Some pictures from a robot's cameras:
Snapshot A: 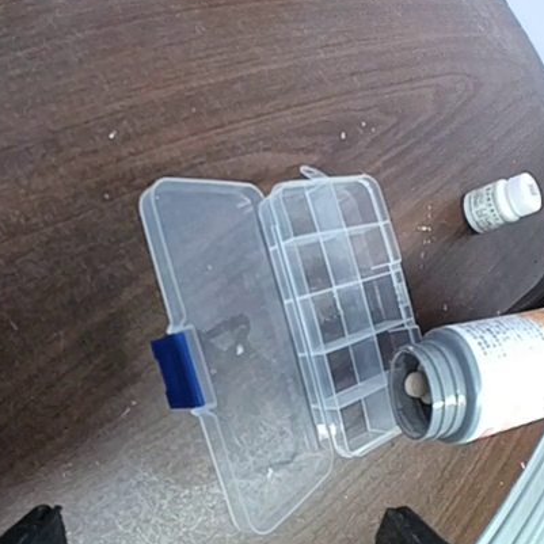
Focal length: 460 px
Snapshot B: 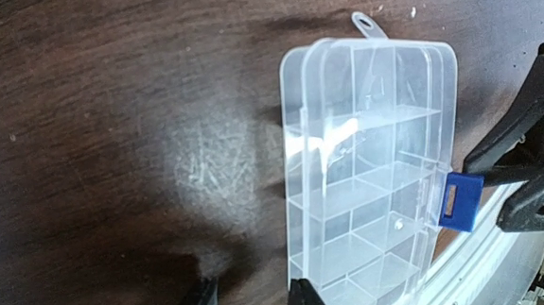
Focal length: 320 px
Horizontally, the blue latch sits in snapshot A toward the left.
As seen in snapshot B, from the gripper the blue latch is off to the right.
